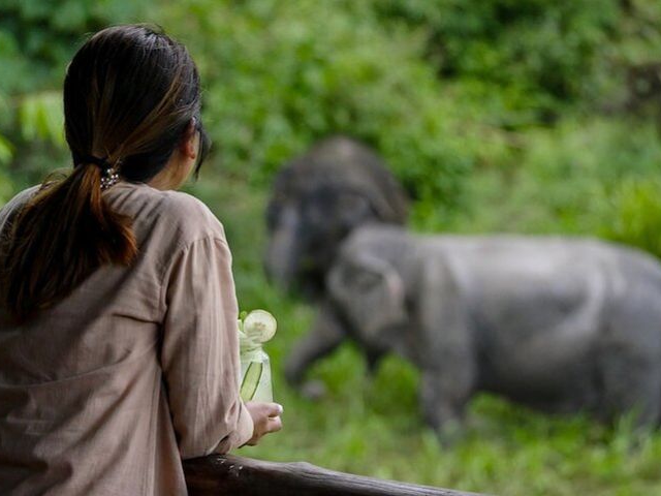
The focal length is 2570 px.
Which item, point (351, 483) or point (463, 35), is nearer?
point (351, 483)

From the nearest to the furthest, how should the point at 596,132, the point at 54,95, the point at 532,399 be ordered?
the point at 54,95
the point at 532,399
the point at 596,132

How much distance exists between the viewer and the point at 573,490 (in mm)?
10939

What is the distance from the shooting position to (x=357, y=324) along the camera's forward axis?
510 inches

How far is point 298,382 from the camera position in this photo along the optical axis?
13359 mm

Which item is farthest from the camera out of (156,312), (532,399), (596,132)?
(596,132)

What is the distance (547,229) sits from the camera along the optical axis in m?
18.1

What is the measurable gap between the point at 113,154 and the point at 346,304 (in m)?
9.84

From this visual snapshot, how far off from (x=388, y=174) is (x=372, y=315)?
2343 millimetres

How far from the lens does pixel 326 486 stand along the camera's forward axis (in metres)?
3.41

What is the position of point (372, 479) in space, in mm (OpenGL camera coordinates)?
(54, -302, -3352)

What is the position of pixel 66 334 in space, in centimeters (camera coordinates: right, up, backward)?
(-33, -11, -319)

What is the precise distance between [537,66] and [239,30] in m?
6.49

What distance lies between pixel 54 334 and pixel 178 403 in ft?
0.58

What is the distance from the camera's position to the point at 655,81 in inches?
613

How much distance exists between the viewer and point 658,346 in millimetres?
12440

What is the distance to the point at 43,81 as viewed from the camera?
1174cm

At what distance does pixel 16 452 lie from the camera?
3.17 m

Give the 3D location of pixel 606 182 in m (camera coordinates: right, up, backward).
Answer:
(2.03, 0.48, -18.96)

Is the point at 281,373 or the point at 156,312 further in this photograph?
the point at 281,373

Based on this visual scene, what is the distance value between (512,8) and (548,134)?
1631 millimetres

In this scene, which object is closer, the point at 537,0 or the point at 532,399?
the point at 532,399

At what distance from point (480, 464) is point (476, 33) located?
11.3m
